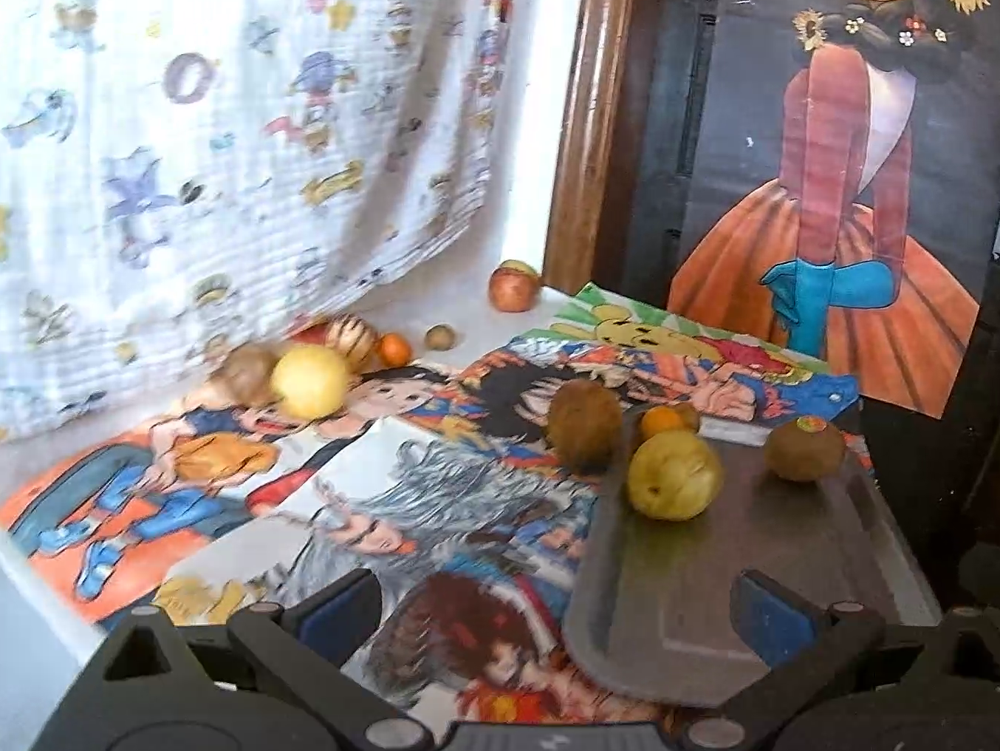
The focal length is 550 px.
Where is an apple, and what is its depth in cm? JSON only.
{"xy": [512, 287], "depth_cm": 67.9}
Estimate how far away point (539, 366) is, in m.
0.524
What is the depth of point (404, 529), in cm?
27.5
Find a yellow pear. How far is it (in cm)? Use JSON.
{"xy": [673, 476], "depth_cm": 29.3}
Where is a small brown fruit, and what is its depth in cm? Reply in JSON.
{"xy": [690, 413], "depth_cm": 41.8}
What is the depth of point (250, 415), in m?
0.355
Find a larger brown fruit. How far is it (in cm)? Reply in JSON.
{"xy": [585, 423], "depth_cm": 35.0}
